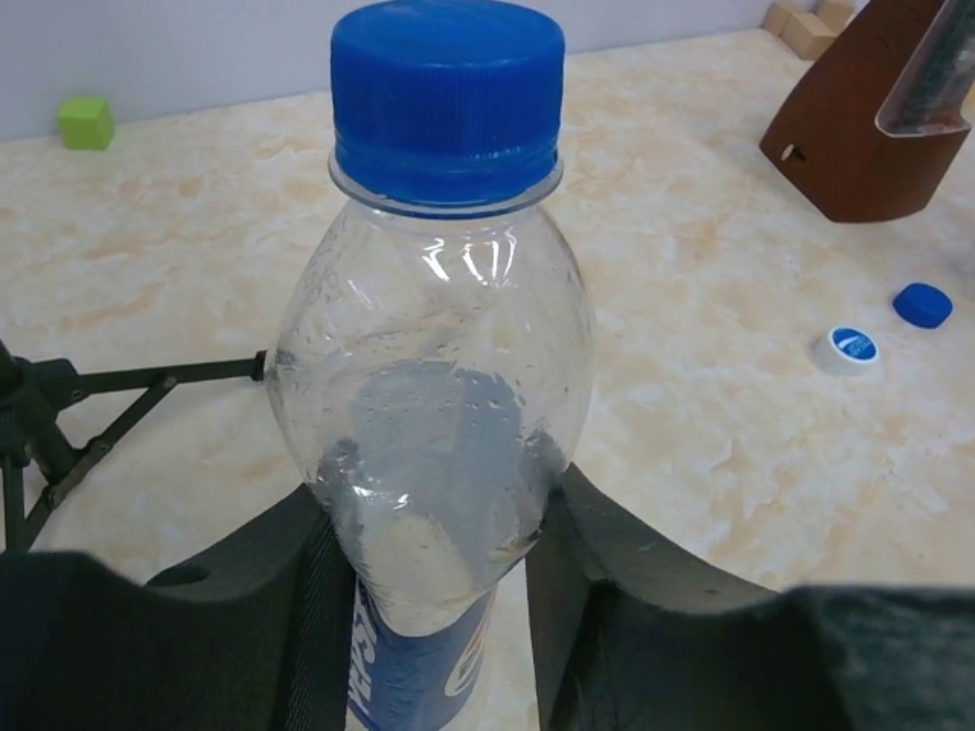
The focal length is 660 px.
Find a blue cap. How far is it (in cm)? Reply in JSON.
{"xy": [447, 64], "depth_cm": 6.8}
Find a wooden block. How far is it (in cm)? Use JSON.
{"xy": [805, 34], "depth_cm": 64.3}
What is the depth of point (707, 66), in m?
0.614
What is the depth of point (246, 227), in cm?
40.9
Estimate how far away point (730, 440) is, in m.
0.340
